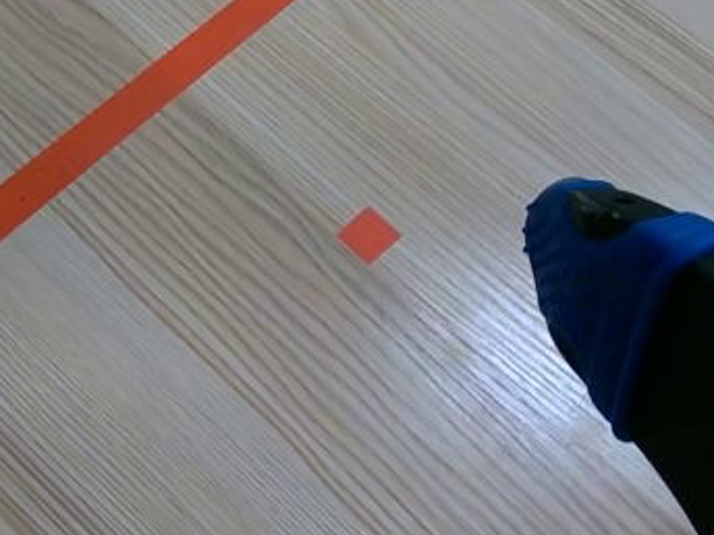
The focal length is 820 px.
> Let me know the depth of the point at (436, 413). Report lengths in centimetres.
Somewhere near 32.5 centimetres.
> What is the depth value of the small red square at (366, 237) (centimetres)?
34.5 centimetres, roughly.
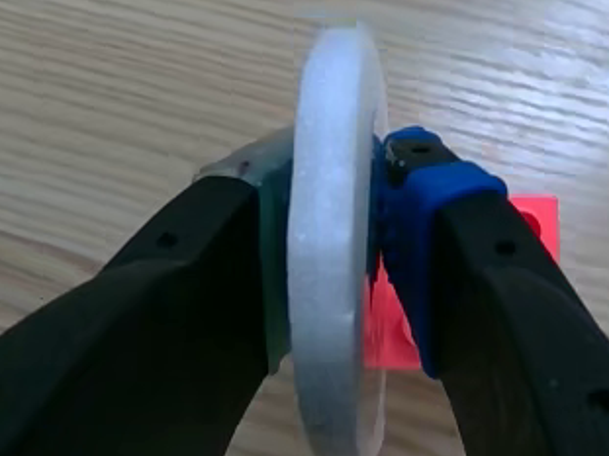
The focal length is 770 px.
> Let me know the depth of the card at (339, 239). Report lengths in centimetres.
Somewhere near 9.0 centimetres.
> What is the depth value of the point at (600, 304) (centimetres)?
18.1 centimetres, roughly.
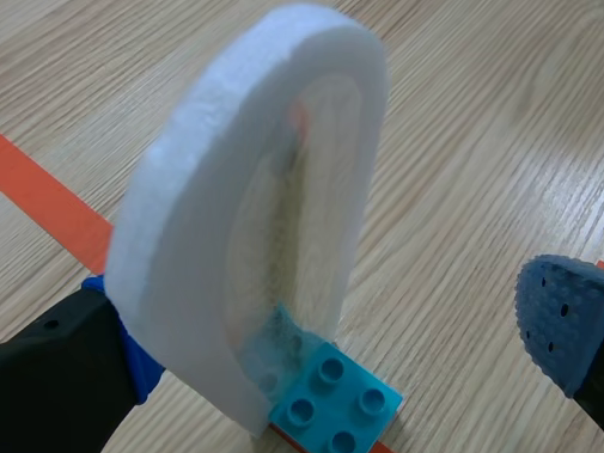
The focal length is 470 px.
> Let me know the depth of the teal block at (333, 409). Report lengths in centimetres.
Somewhere near 14.2 centimetres.
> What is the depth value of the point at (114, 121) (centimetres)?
23.7 centimetres, roughly.
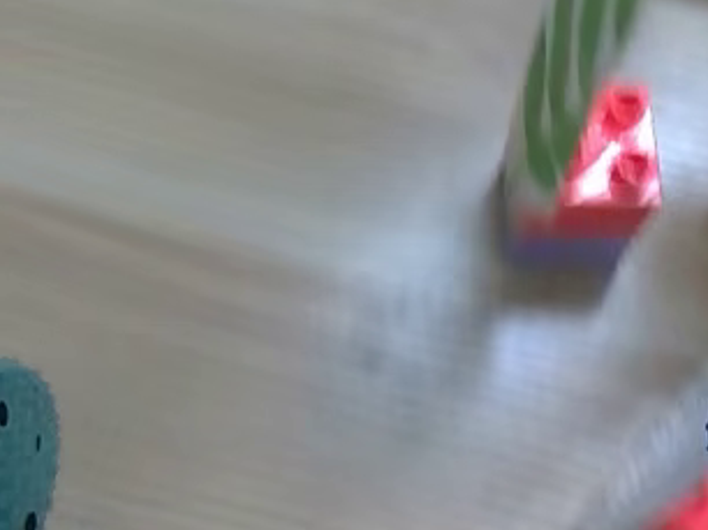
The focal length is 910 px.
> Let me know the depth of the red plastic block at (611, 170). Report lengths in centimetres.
Somewhere near 22.2 centimetres.
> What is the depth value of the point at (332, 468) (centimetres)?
22.8 centimetres, roughly.
